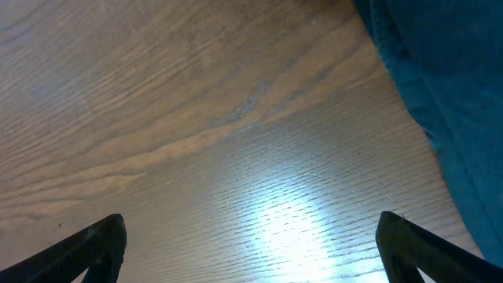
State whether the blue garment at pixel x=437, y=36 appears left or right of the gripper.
Right
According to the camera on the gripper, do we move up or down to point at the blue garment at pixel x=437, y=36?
Up
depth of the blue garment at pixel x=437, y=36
171 mm
